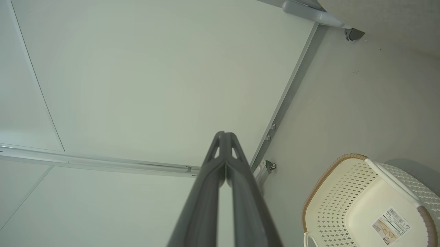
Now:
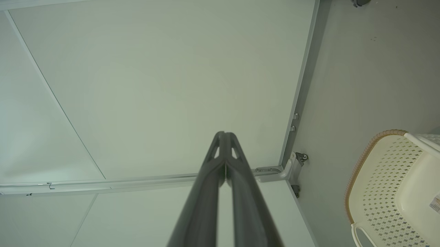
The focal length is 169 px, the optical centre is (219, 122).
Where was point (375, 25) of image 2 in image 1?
[360, 61]
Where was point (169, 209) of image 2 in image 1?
[130, 195]
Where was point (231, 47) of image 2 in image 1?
[229, 47]
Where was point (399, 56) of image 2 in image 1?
[373, 92]
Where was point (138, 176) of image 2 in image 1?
[103, 156]
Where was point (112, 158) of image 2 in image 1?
[77, 131]
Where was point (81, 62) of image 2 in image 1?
[67, 21]
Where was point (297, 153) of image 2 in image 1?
[267, 161]
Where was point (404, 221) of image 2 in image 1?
[349, 237]
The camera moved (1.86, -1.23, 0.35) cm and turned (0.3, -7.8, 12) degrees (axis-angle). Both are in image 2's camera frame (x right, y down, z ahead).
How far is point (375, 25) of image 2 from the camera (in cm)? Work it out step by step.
Match in image 1: (360, 61)
Lens distortion: too large to triangulate
Estimated depth ≈ 48.0 cm
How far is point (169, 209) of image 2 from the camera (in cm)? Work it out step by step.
Match in image 1: (130, 195)
Lens distortion: small
Corrected for the turn = (130, 195) rotated by (-0.3, 7.8, -12) degrees = (173, 206)
Disparity in x = 173 - 169 = 4 px, too small to triangulate
Estimated depth ≈ 91.1 cm
